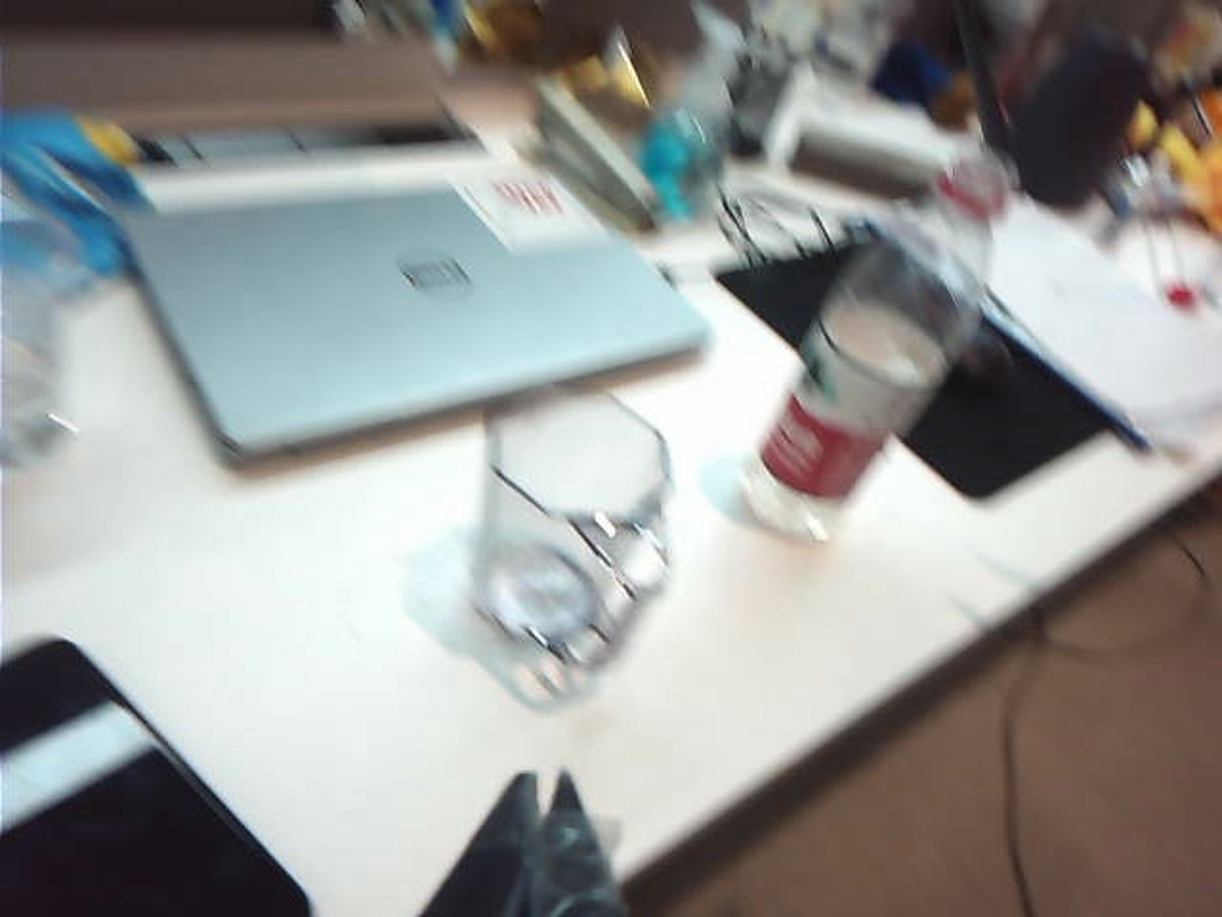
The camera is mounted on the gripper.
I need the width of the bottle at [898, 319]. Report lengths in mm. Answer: Approximately 70 millimetres
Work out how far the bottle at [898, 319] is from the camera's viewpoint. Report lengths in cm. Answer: Approximately 40.0 centimetres
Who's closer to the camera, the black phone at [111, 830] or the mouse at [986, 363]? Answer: The black phone
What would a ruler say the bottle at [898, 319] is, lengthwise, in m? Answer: Approximately 0.223 metres
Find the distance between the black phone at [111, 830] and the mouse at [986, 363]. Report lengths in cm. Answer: Approximately 60.4 centimetres
